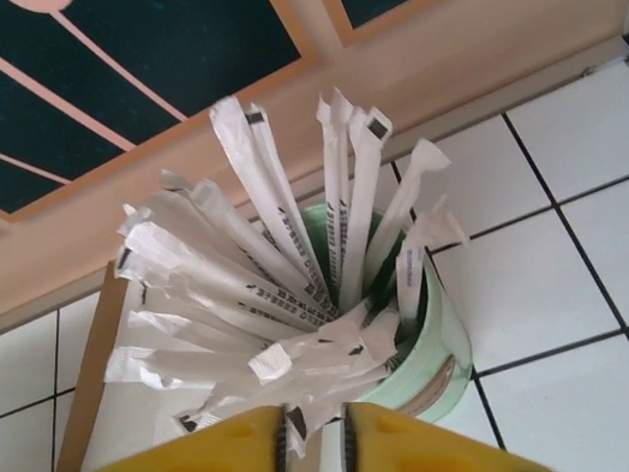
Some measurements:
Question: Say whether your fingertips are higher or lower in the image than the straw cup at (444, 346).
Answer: Lower.

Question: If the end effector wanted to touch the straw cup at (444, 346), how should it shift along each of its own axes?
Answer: 69 mm right, 78 mm down, 128 mm forward.

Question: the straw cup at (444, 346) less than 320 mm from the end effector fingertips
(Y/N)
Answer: Y.

